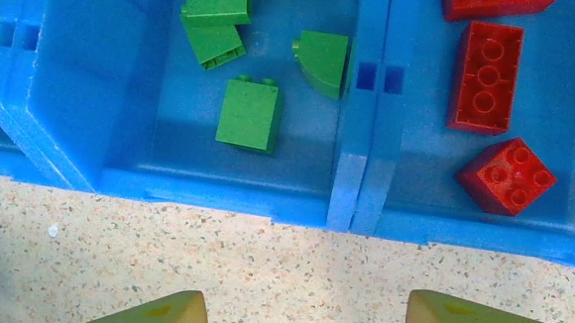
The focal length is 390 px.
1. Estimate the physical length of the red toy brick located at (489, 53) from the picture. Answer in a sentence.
It measures roughly 6.6 centimetres.
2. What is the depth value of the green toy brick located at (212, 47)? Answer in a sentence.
The green toy brick located at (212, 47) sits about 25.3 centimetres away.
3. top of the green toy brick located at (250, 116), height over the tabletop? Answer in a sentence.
Its top is 3.6 centimetres up.
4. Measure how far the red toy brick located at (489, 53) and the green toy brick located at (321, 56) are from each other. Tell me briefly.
About 10.3 centimetres, straight-line.
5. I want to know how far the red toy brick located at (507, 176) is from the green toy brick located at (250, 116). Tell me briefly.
Roughly 14.8 centimetres in a straight line.
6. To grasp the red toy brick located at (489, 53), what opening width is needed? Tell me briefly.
Maybe 3.6 centimetres.
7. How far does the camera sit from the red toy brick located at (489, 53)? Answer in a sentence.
It's about 23.5 centimetres away.
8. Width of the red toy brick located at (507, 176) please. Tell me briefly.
4.2 centimetres wide.
